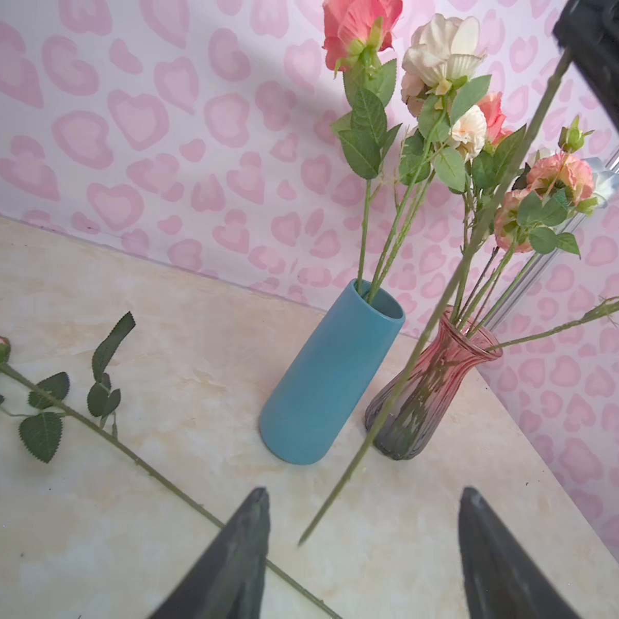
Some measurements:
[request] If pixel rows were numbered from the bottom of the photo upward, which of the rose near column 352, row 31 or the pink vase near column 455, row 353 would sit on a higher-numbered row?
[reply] the rose
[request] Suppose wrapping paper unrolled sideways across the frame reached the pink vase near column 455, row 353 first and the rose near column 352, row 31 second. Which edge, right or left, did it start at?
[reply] right
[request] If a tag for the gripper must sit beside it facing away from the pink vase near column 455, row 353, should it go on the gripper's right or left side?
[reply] left
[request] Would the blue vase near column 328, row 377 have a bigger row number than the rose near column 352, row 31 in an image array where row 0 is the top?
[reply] yes
